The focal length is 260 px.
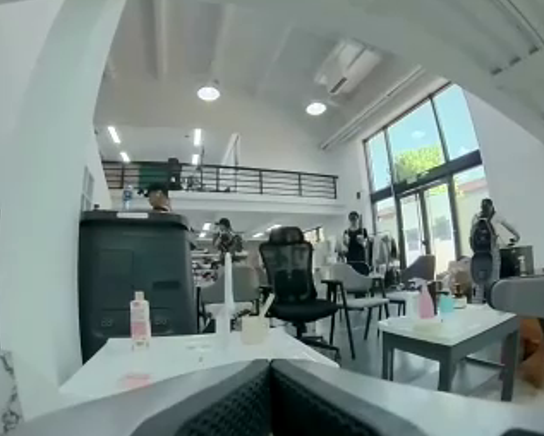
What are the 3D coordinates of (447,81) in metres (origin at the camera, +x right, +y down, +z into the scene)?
(3.504, -2.798, 4.391)

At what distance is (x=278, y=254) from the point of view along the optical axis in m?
2.345

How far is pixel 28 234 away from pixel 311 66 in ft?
21.617

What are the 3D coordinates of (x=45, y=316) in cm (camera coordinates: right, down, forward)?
(-70.9, 29.7, 61.7)

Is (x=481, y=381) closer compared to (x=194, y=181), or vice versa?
(x=481, y=381)

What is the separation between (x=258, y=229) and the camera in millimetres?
7210

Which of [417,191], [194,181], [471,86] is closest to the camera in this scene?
[471,86]

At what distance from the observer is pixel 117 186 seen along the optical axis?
5.709 m

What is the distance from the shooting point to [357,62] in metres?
4.944

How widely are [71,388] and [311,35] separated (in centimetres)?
641.1

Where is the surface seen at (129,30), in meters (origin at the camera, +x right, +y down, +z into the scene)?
(-2.997, -4.081, 4.513)

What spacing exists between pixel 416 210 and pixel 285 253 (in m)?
4.469

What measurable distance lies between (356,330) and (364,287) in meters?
0.793

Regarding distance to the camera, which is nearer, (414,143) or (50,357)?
(50,357)

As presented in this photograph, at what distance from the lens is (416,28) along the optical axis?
5.173 feet

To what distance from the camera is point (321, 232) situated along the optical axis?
24.232ft

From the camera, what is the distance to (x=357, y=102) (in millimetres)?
6097

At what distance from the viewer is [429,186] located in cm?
517.3

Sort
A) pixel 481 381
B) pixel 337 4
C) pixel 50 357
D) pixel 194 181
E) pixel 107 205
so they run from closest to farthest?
pixel 50 357, pixel 481 381, pixel 337 4, pixel 107 205, pixel 194 181

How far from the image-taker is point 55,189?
2.319ft

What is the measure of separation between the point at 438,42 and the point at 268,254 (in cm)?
231.3

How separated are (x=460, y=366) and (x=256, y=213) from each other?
5669 mm
